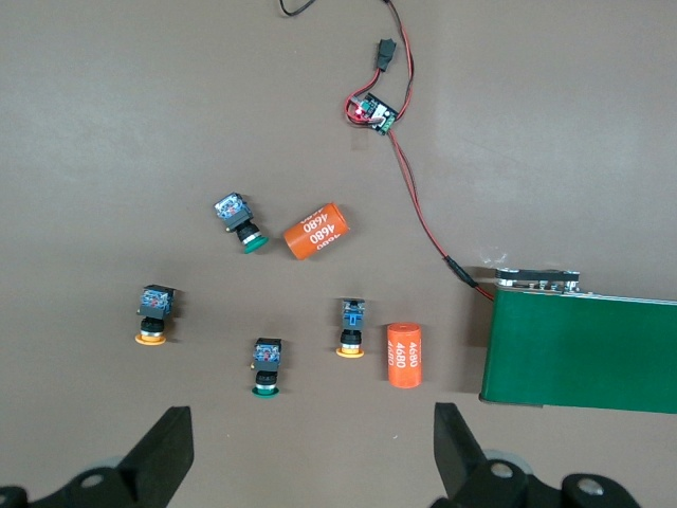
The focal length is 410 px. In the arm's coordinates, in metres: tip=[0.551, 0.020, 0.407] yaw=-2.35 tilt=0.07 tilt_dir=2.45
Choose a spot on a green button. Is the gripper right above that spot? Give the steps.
Green button: pixel (267, 366)
Where the gripper would land: (332, 256)
Offset right in the picture ≈ -0.094 m
Offset up in the picture ≈ -0.148 m
Picture right, in the arm's axes = (cos(yaw), sin(yaw)) = (cos(-2.35), sin(-2.35)) = (-0.703, -0.711)
Picture up, in the arm's axes = (-sin(yaw), cos(yaw)) = (0.711, -0.703)
Move = offset right · picture right + offset up · picture up = -0.094 · (-0.703, -0.711) + (-0.148) · (0.711, -0.703) = (-0.039, 0.171) m
Goal = tip + move = (0.551, 0.020) + (-0.039, 0.171) = (0.512, 0.191) m
Distance to move = √((-0.039)² + 0.171²) = 0.175 m
Lined up (within 0.02 m)? 0.175 ≥ 0.02, so no
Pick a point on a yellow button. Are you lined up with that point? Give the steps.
Yellow button: pixel (351, 329)
Where the gripper would land: (332, 256)
Offset right in the picture ≈ 0.024 m
Offset up in the picture ≈ -0.094 m
Picture right, in the arm's axes = (cos(yaw), sin(yaw)) = (cos(-2.35), sin(-2.35)) = (-0.703, -0.711)
Picture up, in the arm's axes = (-sin(yaw), cos(yaw)) = (0.711, -0.703)
Move = offset right · picture right + offset up · picture up = 0.024 · (-0.703, -0.711) + (-0.094) · (0.711, -0.703) = (-0.084, 0.049) m
Goal = tip + move = (0.551, 0.020) + (-0.084, 0.049) = (0.467, 0.069) m
Distance to move = √((-0.084)² + 0.049²) = 0.097 m
Lined up (within 0.02 m)? 0.097 ≥ 0.02, so no
